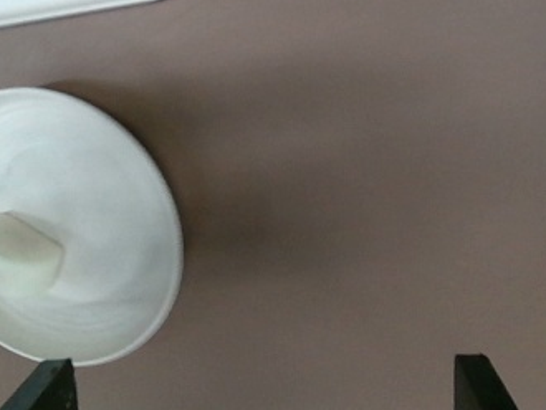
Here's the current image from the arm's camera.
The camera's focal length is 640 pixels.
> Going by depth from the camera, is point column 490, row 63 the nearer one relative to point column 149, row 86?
Yes
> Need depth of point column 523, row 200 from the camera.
14.5 inches from the camera.
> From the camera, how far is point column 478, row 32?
The camera is 13.5 inches from point column 478, row 32.
